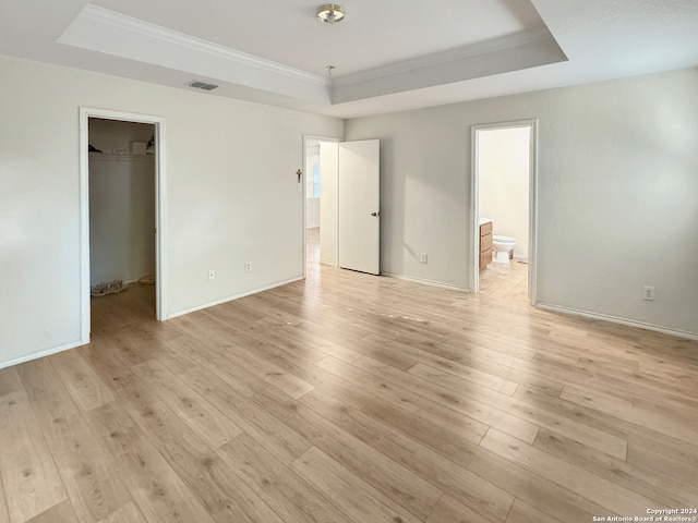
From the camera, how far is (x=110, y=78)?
341cm

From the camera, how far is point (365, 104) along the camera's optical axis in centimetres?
480

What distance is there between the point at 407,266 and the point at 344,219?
1387mm

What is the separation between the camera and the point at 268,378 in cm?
277

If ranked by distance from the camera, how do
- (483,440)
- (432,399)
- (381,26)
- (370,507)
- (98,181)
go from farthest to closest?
(98,181), (381,26), (432,399), (483,440), (370,507)

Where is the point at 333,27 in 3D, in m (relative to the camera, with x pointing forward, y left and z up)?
(3.06, 0.13, 1.94)

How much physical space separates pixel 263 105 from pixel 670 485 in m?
5.02

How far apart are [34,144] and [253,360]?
251 centimetres

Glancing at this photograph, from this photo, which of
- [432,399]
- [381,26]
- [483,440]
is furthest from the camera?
[381,26]

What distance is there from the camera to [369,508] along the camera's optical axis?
5.40 feet

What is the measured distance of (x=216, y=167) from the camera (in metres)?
4.34

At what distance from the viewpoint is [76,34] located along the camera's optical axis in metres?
2.69

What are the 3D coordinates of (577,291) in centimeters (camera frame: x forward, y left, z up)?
(407, -252, -33)

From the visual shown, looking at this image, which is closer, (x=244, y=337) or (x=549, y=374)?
(x=549, y=374)

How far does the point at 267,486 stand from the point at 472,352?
80.8 inches

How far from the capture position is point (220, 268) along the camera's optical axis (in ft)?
14.9

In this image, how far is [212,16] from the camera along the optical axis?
285cm

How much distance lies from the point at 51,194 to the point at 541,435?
4092mm

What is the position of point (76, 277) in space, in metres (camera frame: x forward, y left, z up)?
(3.36, 2.48, -0.14)

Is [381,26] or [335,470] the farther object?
[381,26]

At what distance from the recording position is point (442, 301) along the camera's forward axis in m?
4.61

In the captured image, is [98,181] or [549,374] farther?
[98,181]

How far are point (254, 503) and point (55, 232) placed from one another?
116 inches
